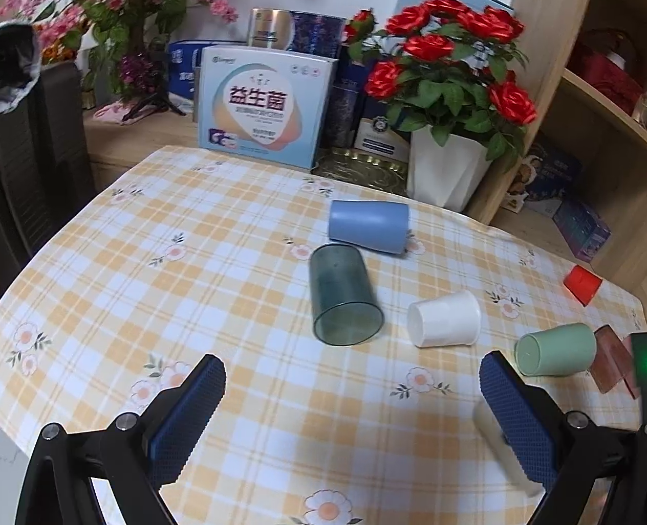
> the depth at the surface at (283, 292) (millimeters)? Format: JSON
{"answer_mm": 365}
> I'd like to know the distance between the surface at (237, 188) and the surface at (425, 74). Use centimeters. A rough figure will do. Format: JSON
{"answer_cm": 35}
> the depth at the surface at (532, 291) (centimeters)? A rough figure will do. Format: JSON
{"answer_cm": 46}
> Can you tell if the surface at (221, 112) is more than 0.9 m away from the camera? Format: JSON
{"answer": false}
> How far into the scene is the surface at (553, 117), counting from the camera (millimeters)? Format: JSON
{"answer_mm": 643}
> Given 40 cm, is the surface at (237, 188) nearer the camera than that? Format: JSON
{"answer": false}
